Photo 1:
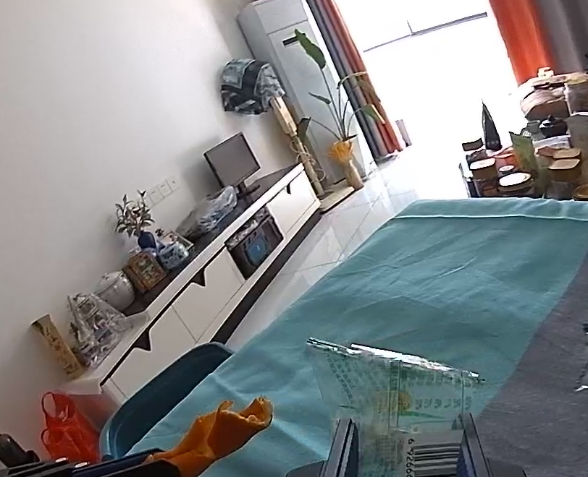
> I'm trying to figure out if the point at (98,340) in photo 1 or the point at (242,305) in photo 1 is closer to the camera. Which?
The point at (98,340) in photo 1
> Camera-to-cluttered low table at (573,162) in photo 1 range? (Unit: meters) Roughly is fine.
0.8 meters
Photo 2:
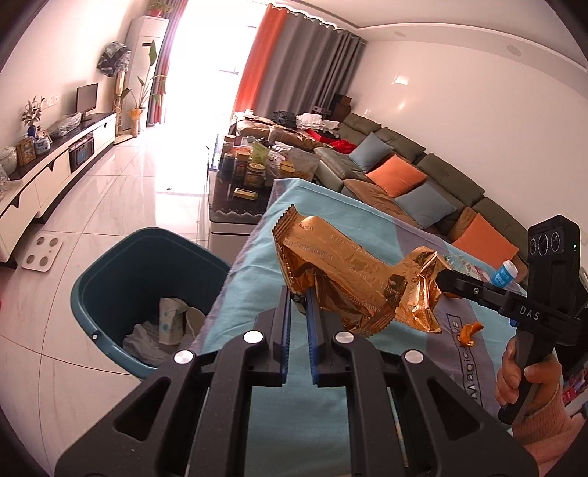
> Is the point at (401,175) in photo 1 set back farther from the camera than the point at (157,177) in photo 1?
Yes
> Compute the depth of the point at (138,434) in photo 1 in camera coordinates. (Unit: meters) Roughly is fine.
0.5 meters
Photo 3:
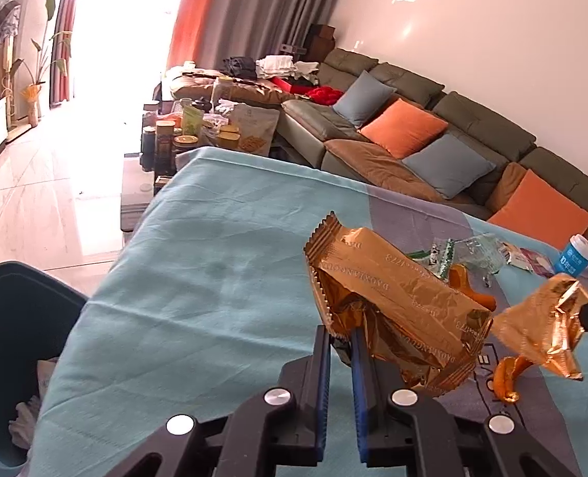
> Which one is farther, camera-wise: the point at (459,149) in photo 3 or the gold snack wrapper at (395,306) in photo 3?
The point at (459,149) in photo 3
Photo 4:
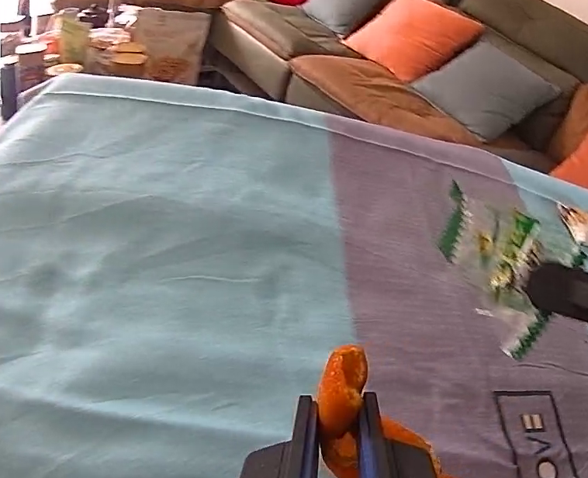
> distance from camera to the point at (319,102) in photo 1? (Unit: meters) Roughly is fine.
3.4 meters
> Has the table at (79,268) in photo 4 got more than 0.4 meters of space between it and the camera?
No
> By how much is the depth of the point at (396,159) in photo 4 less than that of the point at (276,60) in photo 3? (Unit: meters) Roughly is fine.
2.4 meters
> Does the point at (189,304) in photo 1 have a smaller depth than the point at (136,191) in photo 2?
No
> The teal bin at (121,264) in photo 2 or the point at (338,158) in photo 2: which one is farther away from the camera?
The point at (338,158) in photo 2
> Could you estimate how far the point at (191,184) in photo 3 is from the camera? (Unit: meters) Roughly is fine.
0.3 meters
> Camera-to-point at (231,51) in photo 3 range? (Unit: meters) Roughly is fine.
3.1 meters
